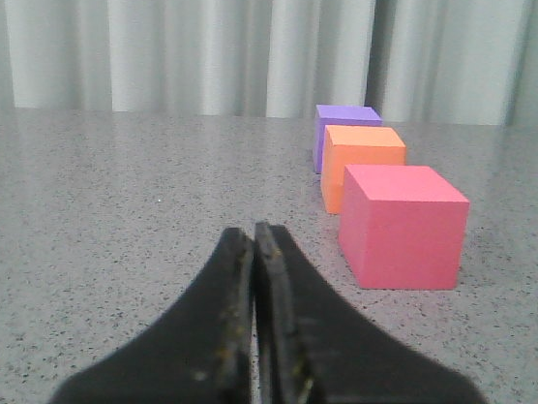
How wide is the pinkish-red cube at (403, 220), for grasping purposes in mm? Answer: 82 mm
